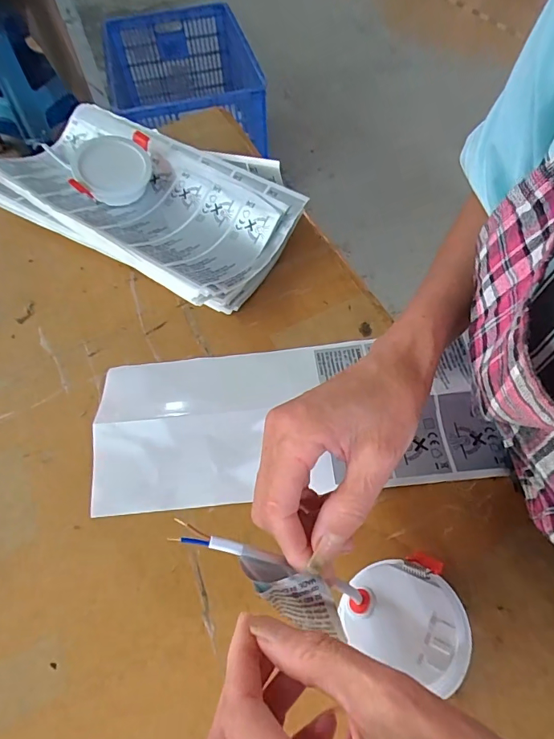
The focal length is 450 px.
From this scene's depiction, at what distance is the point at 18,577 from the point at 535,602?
323mm

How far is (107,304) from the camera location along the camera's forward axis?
410 millimetres

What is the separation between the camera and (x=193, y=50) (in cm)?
194.0

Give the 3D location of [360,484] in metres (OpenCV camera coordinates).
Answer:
(0.039, 0.054, 0.207)

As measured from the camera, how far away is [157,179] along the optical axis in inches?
18.10

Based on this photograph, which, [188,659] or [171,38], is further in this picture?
[171,38]

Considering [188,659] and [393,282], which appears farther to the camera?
[393,282]

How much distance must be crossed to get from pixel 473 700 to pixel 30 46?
8.573ft

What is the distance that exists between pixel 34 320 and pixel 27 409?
95mm

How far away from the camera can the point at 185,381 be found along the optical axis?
356mm

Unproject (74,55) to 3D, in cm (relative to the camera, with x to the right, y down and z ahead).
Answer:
(-62.3, -96.3, 136.8)

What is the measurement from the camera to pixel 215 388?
0.35 meters

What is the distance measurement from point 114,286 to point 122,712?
32.9cm

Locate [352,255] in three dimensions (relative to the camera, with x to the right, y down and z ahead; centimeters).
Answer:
(27.7, -41.4, 162.4)

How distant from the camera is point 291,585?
200mm

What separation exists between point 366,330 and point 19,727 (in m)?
0.35

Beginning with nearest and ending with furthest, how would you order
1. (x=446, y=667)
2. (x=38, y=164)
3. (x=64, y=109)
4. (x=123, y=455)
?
(x=446, y=667) → (x=123, y=455) → (x=38, y=164) → (x=64, y=109)

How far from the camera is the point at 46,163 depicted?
0.49 m

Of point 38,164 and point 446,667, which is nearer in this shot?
point 446,667

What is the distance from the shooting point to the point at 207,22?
1.85 meters

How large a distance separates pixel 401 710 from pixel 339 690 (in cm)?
2.2

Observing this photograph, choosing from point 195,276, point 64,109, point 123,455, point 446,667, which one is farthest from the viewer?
point 64,109

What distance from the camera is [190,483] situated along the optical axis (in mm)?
315
